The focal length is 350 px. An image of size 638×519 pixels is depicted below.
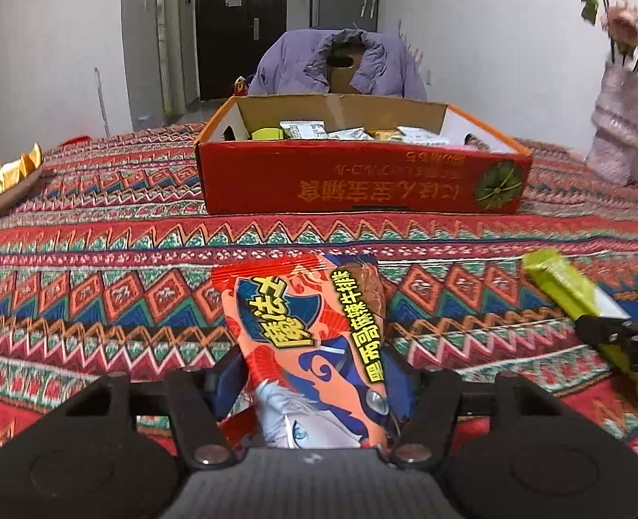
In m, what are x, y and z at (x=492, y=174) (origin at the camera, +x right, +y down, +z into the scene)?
(0.169, -0.083, 0.300)

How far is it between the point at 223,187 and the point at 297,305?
16.6cm

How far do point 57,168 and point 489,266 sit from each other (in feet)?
2.030

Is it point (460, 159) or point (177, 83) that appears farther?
point (177, 83)

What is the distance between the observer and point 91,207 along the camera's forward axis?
0.325 metres

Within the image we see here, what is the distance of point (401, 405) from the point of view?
0.111 m

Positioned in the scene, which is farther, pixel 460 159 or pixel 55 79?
pixel 55 79

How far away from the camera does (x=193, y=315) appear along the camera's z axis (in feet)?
0.688

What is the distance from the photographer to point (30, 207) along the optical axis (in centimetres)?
32.7

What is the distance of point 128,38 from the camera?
1948 mm

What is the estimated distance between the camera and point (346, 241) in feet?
0.915

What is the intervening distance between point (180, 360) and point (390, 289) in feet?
0.477

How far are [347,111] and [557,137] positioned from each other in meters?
0.758

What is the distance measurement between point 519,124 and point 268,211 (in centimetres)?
107.8

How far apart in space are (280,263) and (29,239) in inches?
11.77

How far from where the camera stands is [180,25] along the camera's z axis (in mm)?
3106

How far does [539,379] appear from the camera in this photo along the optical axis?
0.563 ft

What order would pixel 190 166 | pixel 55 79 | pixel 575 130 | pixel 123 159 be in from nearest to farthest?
pixel 190 166
pixel 123 159
pixel 575 130
pixel 55 79

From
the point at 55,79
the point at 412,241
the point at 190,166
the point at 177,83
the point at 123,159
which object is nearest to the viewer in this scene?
the point at 412,241

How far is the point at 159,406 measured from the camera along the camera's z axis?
0.282 feet

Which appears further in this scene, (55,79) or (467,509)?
(55,79)

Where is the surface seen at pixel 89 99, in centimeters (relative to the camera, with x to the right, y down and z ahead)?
(-179.8, -127.7, 206.7)

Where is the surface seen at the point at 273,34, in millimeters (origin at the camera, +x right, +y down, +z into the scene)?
(-584, -2933, 3792)
